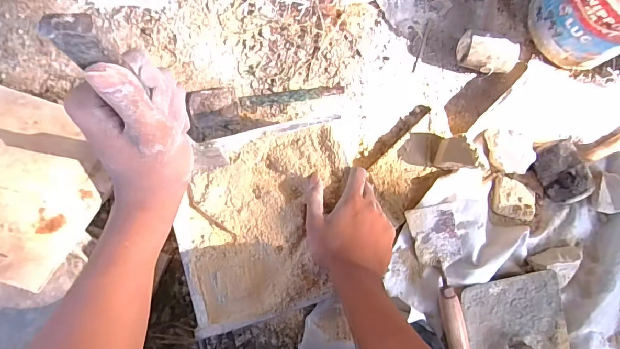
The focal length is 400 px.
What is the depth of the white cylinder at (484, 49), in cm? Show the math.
Edges: (457, 44), (519, 62)
Actual size ≈ 10.9 cm
Size in pixels = √((519 − 457)² + (62 − 44)²) = 65 px
Distance from the camera = focal length × actual size / size in pixels = 400 × 10.9 / 65 = 67.1 cm
